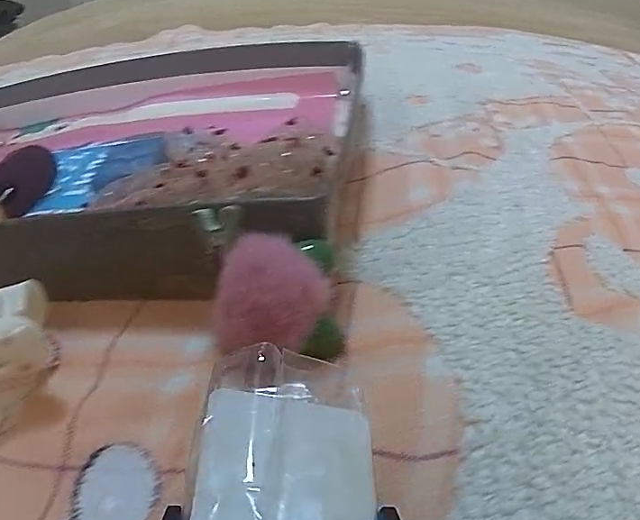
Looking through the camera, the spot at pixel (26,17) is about 2.57 metres away.
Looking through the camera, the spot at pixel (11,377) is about 0.14 metres away.
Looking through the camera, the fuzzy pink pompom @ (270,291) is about 0.15 metres away.
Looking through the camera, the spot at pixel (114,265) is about 0.18 metres away.
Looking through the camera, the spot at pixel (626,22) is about 0.86 metres away.
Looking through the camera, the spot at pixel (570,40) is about 0.58 metres away.
